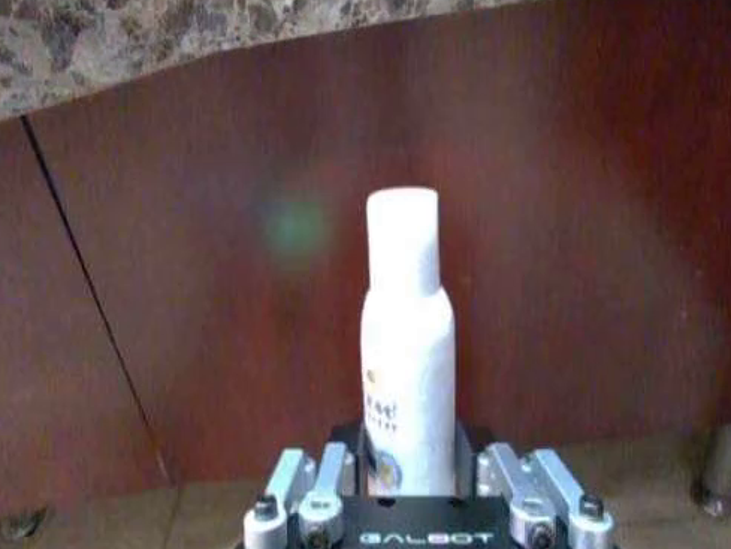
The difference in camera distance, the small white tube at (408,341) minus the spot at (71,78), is -12.7 cm.
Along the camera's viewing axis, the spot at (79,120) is 42.8 cm out.
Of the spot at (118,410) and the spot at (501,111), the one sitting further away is the spot at (118,410).
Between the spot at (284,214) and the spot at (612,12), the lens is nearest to the spot at (612,12).
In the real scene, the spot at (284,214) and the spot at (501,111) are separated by 20.7 cm, point to point.
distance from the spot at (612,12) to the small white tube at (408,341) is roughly 31.4 cm
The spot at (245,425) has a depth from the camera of 56.5 cm.
